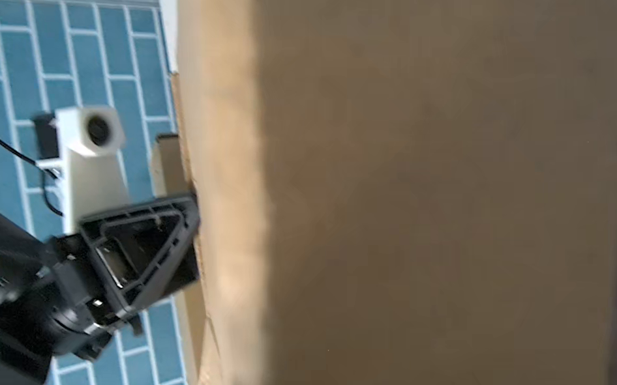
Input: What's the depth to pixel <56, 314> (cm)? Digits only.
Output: 36.5
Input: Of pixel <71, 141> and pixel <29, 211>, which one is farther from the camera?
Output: pixel <29, 211>
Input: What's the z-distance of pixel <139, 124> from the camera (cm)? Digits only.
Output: 79.8
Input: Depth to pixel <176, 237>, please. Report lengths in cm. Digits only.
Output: 30.6
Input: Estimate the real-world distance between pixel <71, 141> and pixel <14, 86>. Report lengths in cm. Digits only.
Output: 49.8
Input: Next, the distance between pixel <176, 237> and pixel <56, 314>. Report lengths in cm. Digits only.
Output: 12.8
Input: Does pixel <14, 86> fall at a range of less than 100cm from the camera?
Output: Yes.
